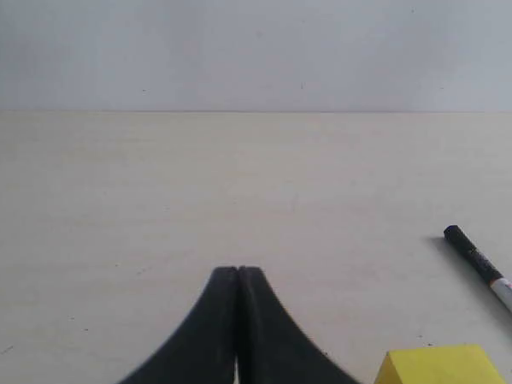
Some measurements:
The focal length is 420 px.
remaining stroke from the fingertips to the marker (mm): 273
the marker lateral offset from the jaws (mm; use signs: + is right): 214
